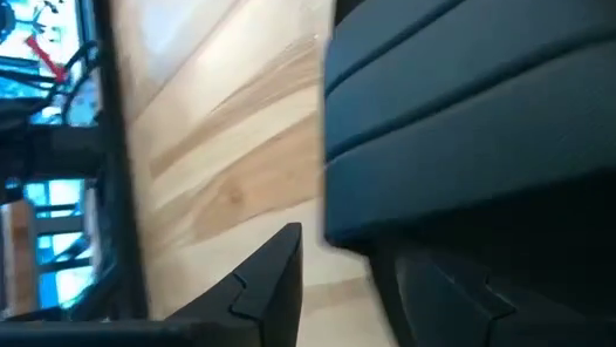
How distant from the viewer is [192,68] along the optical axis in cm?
29.4

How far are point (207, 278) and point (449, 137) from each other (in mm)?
237

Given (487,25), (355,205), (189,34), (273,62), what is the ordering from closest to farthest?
(487,25) < (355,205) < (273,62) < (189,34)

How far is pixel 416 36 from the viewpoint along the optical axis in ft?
0.312

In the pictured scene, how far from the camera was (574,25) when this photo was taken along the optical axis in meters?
0.067

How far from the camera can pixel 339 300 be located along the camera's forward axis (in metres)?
0.180

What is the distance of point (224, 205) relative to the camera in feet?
0.854

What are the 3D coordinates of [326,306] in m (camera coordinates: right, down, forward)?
(0.009, 0.065, 0.186)

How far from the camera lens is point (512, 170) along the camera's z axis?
0.236 ft

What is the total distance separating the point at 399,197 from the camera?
9.1 cm

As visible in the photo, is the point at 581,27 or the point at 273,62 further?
the point at 273,62

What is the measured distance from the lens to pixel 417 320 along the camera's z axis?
88 millimetres

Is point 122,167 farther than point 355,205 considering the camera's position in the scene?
Yes

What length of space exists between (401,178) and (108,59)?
0.430 metres

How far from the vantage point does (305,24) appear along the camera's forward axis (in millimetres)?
199

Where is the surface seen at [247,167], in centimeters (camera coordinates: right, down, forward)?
(-3.7, -0.4, 23.9)

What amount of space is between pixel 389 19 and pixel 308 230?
0.389 ft

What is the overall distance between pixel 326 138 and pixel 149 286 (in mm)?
327

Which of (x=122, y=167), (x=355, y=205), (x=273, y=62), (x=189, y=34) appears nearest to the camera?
(x=355, y=205)

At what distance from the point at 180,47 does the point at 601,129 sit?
305mm

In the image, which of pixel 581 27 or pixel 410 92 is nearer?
pixel 581 27

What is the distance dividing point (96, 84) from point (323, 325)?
1.192ft

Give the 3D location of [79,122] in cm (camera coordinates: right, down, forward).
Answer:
(-23.5, -5.2, 39.8)
